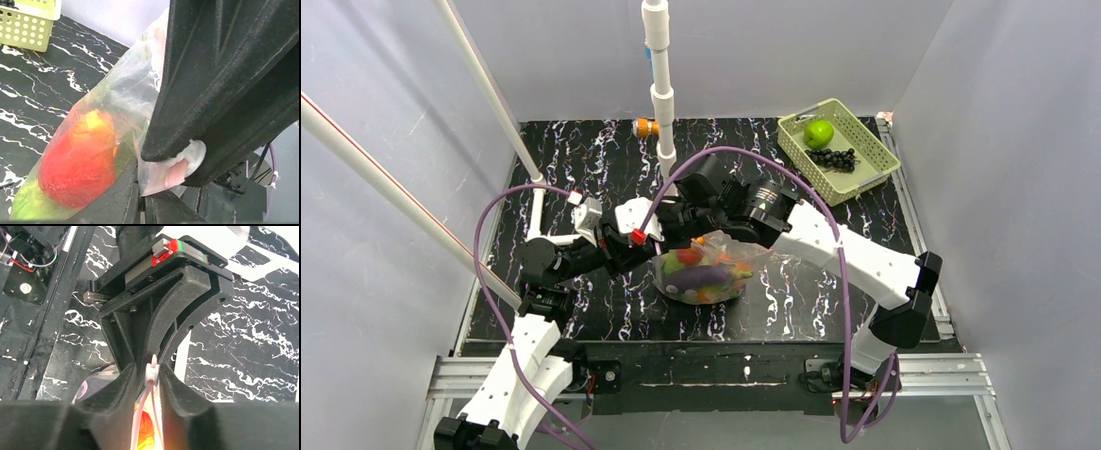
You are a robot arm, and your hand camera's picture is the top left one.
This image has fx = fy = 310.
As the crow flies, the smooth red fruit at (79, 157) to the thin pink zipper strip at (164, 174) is 9.3 centimetres.
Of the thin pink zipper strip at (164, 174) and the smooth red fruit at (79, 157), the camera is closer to the thin pink zipper strip.
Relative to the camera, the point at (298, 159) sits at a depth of 70.8 centimetres.
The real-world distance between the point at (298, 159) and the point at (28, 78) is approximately 61.8 centimetres.
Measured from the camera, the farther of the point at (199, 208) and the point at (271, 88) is the point at (199, 208).
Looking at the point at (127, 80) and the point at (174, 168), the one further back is the point at (127, 80).
